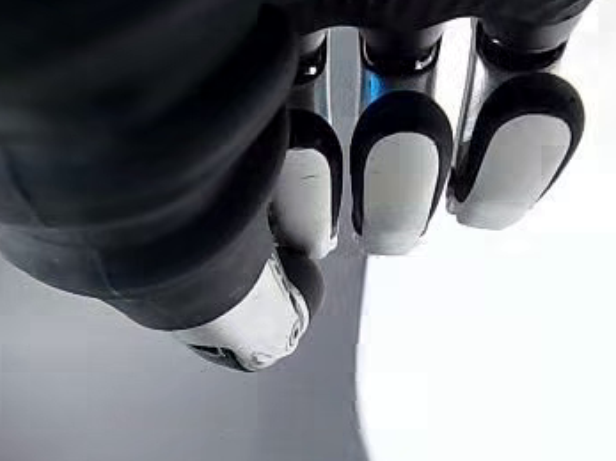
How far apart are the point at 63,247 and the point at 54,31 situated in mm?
30

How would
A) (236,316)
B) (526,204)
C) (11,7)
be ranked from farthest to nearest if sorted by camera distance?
(526,204)
(236,316)
(11,7)

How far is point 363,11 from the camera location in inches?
3.29

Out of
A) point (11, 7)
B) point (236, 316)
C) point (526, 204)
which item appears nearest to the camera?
point (11, 7)

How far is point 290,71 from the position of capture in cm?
7.1

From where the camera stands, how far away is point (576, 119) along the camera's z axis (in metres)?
0.105

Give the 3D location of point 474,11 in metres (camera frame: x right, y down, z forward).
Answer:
(0.025, -0.032, 0.086)

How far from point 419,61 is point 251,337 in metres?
0.062

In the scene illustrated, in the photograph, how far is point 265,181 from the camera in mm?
78

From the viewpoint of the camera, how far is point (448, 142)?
0.107 meters

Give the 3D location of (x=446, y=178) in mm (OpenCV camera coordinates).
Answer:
(28, -10, 112)

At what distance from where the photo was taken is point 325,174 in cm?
11.3

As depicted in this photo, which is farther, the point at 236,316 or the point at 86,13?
the point at 236,316

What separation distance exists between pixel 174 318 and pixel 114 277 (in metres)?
0.014

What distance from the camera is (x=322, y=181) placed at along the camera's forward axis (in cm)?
11.5

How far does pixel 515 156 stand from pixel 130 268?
77mm

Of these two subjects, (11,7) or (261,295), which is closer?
(11,7)

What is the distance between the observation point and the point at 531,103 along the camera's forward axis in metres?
0.102

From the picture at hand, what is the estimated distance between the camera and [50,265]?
0.235 ft

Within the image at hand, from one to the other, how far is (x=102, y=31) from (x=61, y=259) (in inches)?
1.30

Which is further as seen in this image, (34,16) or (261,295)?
(261,295)

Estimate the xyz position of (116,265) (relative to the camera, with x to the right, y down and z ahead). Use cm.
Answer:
(-2.5, 0.5, 6.9)

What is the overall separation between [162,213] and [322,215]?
0.058m
